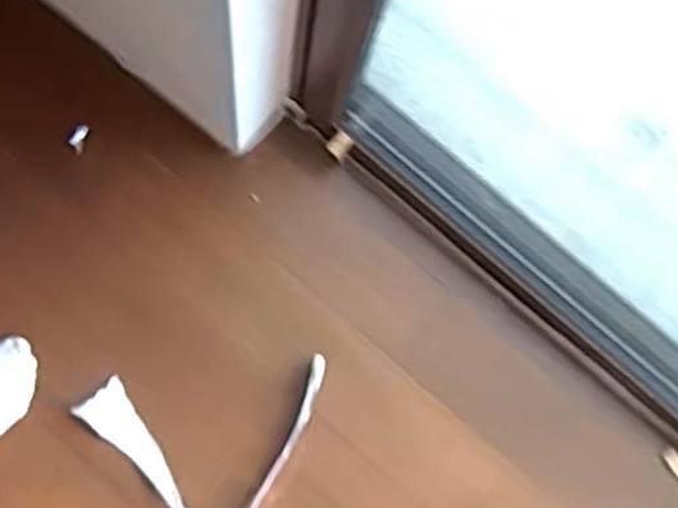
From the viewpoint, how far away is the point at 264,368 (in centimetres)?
115.7

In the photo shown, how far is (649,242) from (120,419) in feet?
2.571

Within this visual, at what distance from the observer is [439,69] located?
1.367 m

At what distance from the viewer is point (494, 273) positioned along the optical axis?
1.190m

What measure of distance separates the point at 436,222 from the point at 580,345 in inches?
9.72

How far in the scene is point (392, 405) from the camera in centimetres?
115.5

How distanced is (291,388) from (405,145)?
352 millimetres

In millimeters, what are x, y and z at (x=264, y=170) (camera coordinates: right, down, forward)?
(-101, -113, 1201)

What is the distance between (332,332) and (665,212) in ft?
1.694

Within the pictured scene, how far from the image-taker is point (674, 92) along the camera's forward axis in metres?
1.435

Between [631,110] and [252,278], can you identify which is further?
[631,110]

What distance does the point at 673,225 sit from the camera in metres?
1.297

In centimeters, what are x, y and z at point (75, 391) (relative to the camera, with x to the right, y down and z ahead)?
(-33.9, 17.6, 111.5)

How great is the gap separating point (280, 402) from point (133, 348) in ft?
0.670

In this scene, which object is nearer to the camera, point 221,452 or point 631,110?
point 221,452

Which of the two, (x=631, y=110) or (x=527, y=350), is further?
(x=631, y=110)

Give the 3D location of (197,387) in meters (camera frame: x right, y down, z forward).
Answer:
(-0.184, 0.174, 1.144)

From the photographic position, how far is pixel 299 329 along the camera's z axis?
1.168 meters

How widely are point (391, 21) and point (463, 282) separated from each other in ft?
1.360

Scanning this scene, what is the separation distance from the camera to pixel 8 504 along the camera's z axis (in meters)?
1.102

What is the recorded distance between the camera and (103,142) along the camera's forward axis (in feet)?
3.912
